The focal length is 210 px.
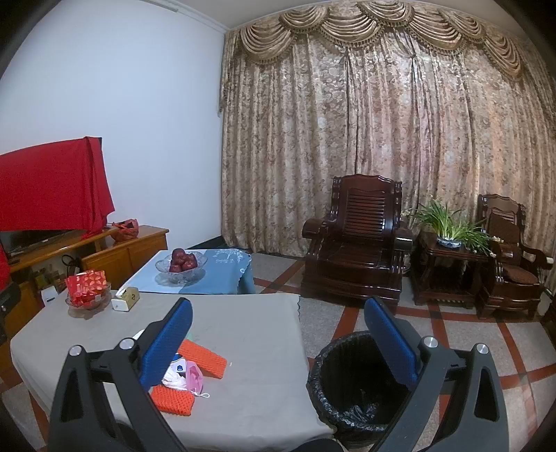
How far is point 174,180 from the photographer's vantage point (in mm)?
2150

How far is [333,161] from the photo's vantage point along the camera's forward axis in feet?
7.02

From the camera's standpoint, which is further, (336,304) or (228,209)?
(228,209)

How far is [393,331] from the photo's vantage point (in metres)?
0.08

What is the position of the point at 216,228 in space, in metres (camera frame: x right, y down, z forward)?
(-0.871, -0.115, 2.927)

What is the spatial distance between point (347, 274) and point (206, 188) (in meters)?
2.06

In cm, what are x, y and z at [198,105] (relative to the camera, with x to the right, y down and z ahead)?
(-102.6, -167.0, 222.0)

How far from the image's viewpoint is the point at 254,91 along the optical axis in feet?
7.70

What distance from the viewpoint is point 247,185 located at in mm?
2691

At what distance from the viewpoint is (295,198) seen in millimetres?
2479

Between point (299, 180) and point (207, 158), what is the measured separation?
1234 mm

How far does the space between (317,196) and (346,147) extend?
0.65 metres

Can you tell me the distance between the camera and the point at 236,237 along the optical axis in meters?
2.92

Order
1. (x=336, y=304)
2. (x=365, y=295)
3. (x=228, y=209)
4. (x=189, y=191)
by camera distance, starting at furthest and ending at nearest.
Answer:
(x=228, y=209) → (x=189, y=191) → (x=336, y=304) → (x=365, y=295)

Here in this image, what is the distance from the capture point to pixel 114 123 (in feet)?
4.29

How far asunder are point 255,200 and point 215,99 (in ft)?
5.25

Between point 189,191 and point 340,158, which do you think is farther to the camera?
point 189,191

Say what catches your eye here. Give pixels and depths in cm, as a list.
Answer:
- black-lined bin (358, 382): 54.7 cm
